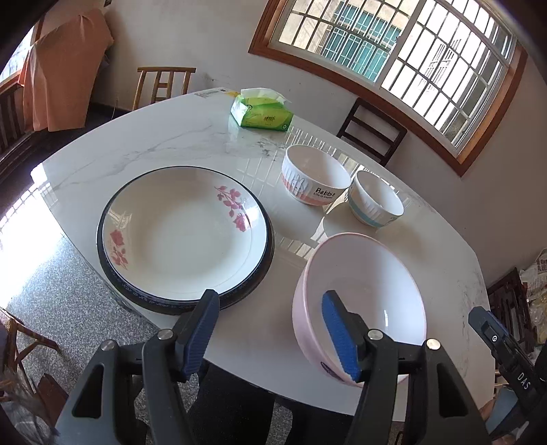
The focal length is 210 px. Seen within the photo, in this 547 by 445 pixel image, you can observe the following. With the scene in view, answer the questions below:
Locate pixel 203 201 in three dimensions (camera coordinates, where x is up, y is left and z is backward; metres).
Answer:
(0.042, 0.082, -0.246)

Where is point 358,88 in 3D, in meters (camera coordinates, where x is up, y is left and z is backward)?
(0.796, -0.480, -0.851)

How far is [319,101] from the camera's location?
0.981 m

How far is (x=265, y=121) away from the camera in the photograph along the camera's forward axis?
1.462 ft

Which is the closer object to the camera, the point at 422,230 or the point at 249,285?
the point at 249,285

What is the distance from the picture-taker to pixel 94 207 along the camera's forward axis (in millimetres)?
204

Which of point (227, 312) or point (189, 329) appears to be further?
point (227, 312)

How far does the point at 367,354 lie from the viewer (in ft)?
0.218

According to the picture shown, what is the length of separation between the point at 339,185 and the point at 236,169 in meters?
0.175

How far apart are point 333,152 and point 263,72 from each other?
0.874m

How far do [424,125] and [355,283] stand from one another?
129.0cm

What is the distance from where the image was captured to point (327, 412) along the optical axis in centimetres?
16.0

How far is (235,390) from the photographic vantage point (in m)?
0.242

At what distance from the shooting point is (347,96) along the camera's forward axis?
90.6 cm

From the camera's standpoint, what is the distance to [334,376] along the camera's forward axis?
11.5 centimetres

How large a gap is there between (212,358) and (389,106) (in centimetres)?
128.3

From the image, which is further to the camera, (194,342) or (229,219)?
(229,219)

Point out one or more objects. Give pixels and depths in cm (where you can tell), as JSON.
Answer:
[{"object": "dark-rimmed plate", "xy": [143, 294], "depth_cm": 13.8}, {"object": "large pale pink glossy bowl", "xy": [359, 304], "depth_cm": 20.3}, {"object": "blue band", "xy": [363, 216]}, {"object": "white marble-pattern table", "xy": [164, 144], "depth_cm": 32.4}]
